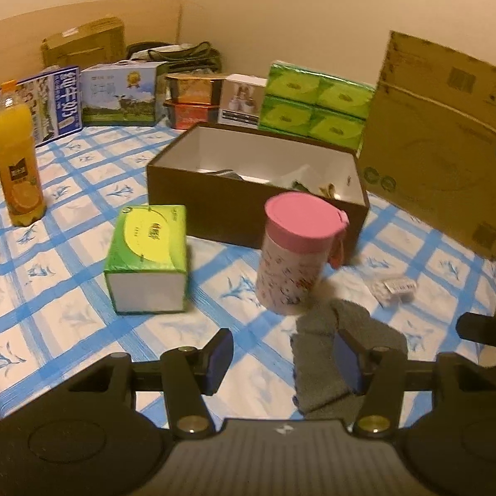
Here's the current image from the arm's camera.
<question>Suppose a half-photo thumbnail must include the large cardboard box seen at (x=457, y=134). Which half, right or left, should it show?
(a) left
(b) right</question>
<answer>b</answer>
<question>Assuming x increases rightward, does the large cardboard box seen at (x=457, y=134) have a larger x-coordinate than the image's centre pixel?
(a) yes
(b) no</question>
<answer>a</answer>
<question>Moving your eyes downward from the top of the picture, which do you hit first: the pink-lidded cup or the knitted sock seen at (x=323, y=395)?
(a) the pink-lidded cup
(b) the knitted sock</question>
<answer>a</answer>
